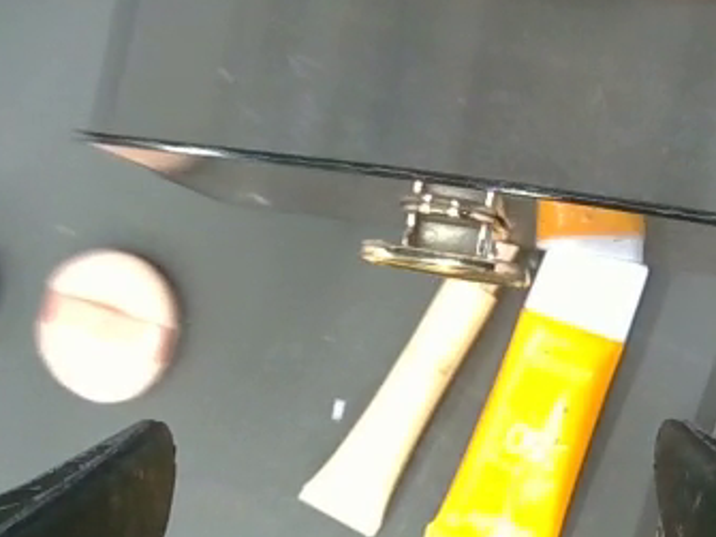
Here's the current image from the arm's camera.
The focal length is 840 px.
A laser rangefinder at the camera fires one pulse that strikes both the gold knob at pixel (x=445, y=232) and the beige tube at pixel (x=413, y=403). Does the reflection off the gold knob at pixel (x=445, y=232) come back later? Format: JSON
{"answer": "no"}

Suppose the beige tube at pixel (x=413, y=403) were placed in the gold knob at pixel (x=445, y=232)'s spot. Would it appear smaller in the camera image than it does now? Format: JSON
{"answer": "no"}

